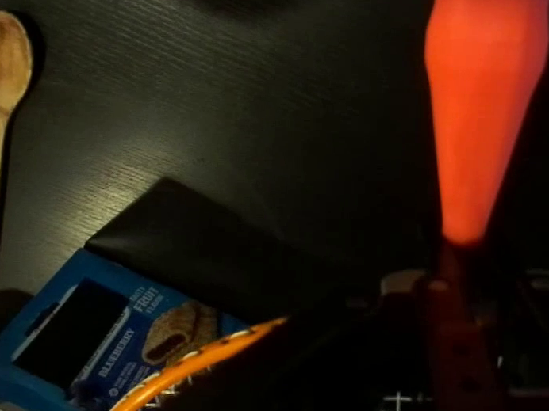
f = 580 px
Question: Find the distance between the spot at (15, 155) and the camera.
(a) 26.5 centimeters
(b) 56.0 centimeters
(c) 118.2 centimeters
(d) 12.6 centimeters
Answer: (b)

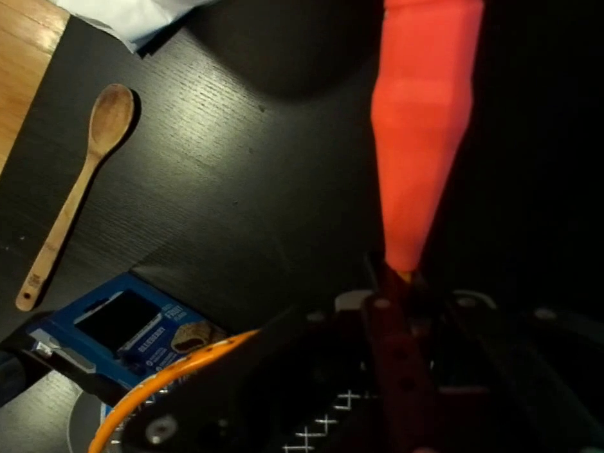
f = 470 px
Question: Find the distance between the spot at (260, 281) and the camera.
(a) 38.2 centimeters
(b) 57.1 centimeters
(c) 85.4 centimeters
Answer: (b)

